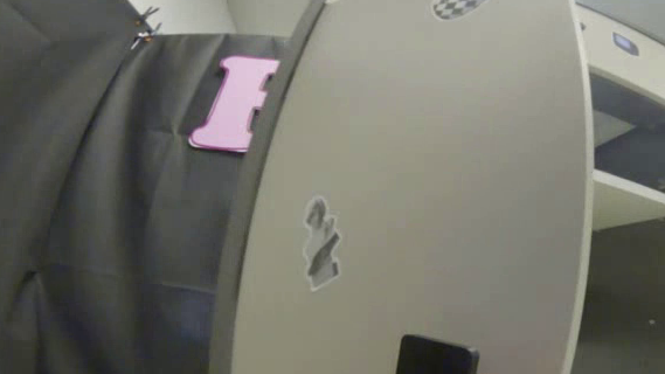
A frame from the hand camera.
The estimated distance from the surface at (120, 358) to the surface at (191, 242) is 30.4 centimetres.
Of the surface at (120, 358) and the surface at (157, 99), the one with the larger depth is the surface at (157, 99).
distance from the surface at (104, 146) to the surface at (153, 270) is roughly 37.0 centimetres
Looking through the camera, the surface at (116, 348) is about 58.9 centimetres away.
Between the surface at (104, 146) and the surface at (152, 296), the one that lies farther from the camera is the surface at (104, 146).
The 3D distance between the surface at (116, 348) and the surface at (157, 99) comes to 64.3 centimetres.
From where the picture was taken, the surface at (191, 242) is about 69.7 centimetres away.
